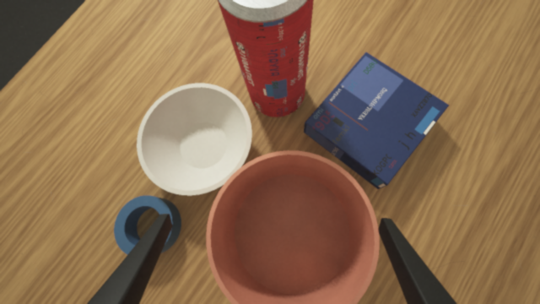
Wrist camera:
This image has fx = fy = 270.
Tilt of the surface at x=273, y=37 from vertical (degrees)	0°
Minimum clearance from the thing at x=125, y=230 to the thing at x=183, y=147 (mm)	15 mm
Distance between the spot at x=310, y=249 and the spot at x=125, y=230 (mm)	153 mm
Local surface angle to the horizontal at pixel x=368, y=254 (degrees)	90°
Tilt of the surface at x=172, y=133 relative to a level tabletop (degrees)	43°
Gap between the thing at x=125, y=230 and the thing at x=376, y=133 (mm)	133 mm
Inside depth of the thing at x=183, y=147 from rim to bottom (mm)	26 mm
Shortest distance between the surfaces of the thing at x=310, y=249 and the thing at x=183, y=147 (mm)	11 mm
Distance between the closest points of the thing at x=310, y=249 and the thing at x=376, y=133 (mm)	25 mm
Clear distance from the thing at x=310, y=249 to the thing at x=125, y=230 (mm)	47 mm
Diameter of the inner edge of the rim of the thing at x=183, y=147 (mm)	90 mm
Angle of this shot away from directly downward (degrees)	16°
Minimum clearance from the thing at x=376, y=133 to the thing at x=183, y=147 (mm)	45 mm
